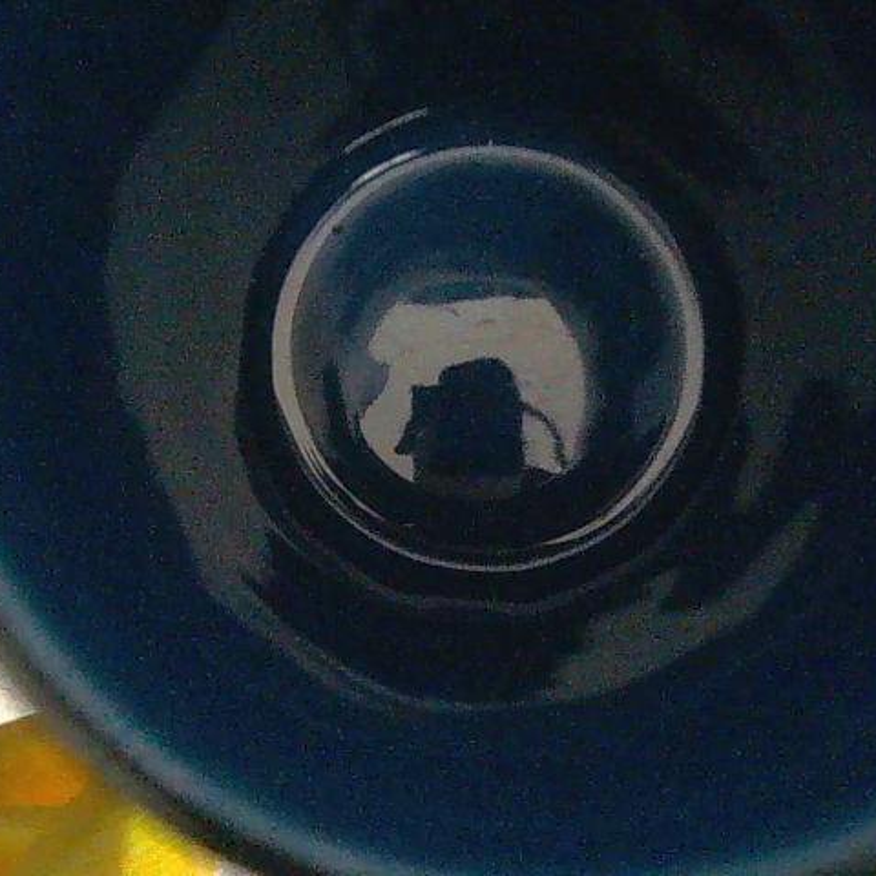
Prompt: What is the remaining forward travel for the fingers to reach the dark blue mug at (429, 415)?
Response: 53mm

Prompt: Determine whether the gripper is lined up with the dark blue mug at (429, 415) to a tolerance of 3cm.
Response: yes

